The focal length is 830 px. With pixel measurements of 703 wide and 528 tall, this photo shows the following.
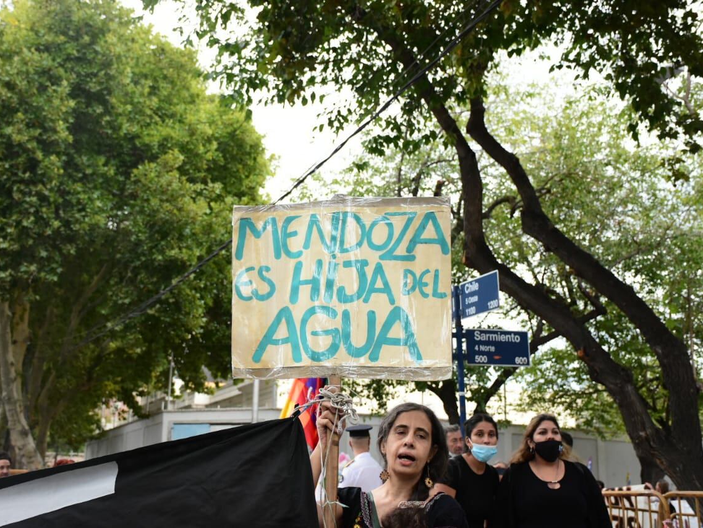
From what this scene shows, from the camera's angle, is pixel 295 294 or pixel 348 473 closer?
pixel 295 294

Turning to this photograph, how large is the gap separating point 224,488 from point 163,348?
18579 millimetres

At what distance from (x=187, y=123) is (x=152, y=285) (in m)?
4.09

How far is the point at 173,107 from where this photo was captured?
18360 mm

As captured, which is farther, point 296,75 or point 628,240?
point 628,240

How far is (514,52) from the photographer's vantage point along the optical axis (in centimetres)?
960

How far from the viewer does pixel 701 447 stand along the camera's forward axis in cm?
928

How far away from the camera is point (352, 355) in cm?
364

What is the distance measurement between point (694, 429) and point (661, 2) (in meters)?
4.55

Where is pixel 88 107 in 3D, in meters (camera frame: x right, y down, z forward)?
(-5.11, -3.04, 16.04)

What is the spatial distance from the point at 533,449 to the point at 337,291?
6.24 feet

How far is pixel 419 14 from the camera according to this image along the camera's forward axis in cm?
889

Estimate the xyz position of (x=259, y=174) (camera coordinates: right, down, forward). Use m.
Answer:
(-2.35, -2.27, 21.14)

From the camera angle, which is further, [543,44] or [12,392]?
[12,392]

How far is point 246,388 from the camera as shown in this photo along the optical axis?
36.7m

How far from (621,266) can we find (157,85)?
10.8 meters

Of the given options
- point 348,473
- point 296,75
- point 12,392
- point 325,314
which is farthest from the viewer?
point 12,392

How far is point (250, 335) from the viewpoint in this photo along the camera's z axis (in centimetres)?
378

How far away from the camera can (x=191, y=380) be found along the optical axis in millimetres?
23334

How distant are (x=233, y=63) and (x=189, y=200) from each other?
701 cm

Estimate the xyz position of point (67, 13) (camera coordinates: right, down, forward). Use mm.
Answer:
(-5568, -4901, 16170)

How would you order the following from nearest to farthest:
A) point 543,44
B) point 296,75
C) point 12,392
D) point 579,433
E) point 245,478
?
point 245,478 → point 296,75 → point 543,44 → point 12,392 → point 579,433

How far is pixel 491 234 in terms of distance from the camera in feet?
59.7
